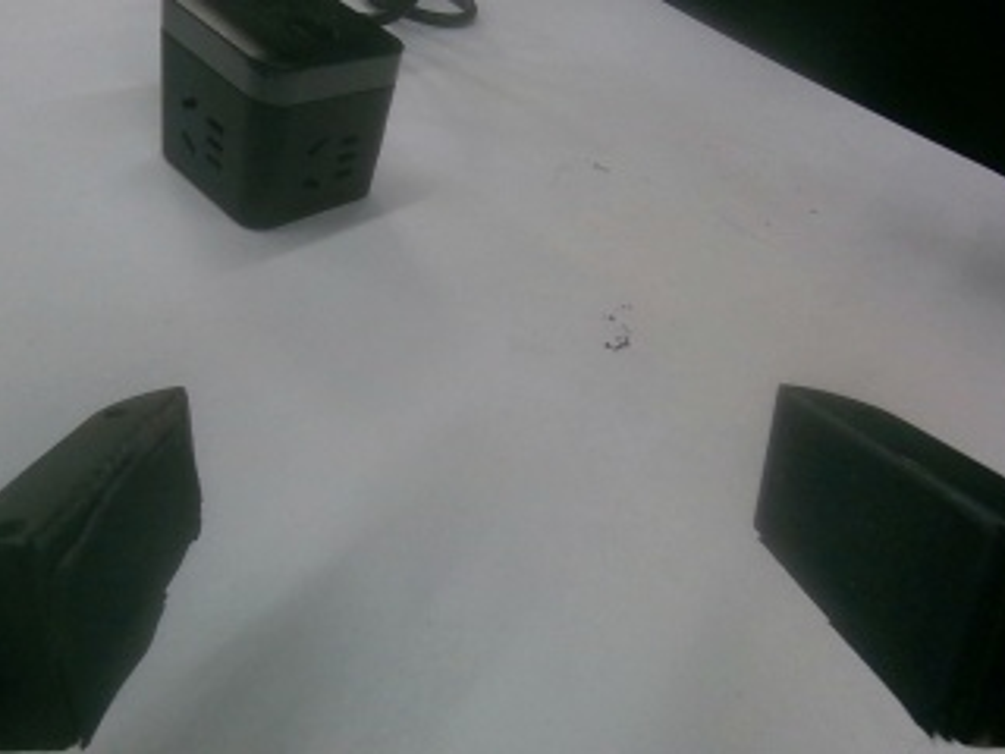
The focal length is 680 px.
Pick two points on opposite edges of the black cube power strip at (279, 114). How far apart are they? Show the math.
Actual span ≈ 7.3 cm
Endpoints: (164, 114), (384, 114)
Apparent span = 384 - 164 = 220 px
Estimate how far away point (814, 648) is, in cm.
16.9
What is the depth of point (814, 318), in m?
0.28
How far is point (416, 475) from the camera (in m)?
0.17
